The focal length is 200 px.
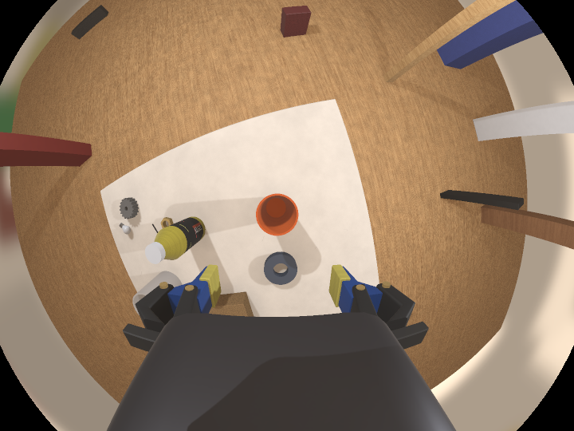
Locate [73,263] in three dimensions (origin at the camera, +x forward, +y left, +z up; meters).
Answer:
(1.175, 2.342, -0.530)

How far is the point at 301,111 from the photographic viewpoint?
37.3cm

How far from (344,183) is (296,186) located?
10.6 centimetres

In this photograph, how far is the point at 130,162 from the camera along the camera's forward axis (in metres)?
1.11

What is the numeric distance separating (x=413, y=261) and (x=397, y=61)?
1752 mm

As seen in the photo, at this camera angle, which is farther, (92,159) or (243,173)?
(92,159)

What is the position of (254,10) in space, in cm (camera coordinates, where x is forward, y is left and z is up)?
(97.8, 27.0, 170.9)

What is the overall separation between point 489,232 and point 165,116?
3.50m

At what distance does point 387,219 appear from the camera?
132.6 centimetres

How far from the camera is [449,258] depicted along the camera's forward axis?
1453mm

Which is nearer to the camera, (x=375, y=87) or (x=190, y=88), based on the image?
(x=190, y=88)

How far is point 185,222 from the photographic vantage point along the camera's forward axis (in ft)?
1.09

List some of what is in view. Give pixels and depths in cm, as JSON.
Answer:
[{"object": "cup", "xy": [277, 215], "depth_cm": 39.9}, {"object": "bulb", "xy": [125, 228], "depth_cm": 36.2}, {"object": "gear", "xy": [128, 207], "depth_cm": 35.2}, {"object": "nut", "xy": [164, 220], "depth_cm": 37.3}, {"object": "bottle", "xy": [175, 239], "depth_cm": 27.1}]

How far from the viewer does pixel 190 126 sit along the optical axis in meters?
1.12

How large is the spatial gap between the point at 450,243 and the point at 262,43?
2375 mm

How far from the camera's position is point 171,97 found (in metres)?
1.07

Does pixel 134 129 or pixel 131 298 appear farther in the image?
pixel 131 298

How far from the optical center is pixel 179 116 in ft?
3.62
